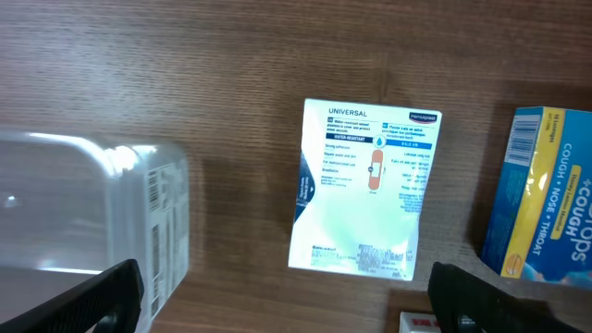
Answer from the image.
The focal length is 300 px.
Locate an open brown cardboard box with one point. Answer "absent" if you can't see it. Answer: absent
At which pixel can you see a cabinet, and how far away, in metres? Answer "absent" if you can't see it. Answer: absent
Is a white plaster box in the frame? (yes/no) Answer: Yes.
